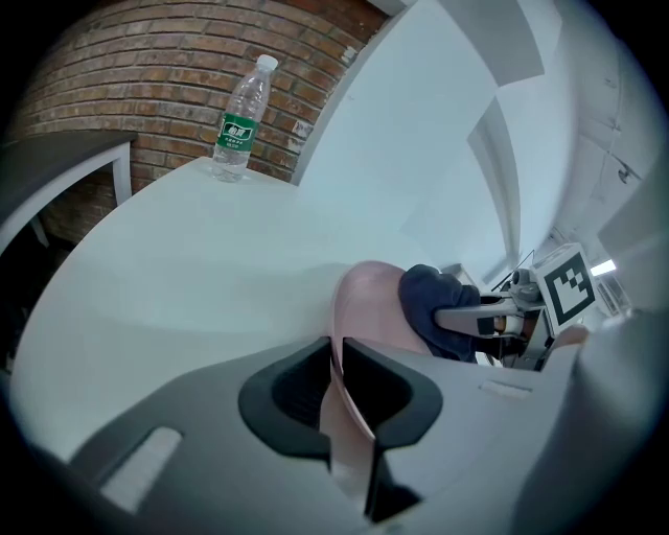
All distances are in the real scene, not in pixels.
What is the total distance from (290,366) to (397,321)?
159 mm

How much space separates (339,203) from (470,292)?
1.316 feet

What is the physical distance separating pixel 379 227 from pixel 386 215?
6.1 centimetres

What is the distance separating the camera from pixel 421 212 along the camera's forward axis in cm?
77.4

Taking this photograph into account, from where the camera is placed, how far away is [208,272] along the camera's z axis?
12.3cm

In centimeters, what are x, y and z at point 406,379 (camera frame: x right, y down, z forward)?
(3.0, 5.1, 5.6)

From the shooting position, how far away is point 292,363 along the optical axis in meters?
0.068

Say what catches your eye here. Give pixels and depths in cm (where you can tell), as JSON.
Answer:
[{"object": "bottle", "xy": [241, 121]}, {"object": "cloth", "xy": [433, 308], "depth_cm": 18.3}]

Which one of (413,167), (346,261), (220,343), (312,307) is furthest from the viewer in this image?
(413,167)

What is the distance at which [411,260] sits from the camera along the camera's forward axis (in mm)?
438

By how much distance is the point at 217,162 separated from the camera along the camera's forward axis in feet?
0.690

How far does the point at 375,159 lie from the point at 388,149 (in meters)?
0.046

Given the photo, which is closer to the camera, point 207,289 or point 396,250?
point 207,289

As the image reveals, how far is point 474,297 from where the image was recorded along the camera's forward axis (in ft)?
0.548

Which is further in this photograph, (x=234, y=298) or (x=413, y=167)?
(x=413, y=167)

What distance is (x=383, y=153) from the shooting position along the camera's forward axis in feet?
1.241

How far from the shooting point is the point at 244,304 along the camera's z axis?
0.125 m

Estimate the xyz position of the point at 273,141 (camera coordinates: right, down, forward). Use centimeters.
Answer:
(-21.3, -40.9, 43.0)
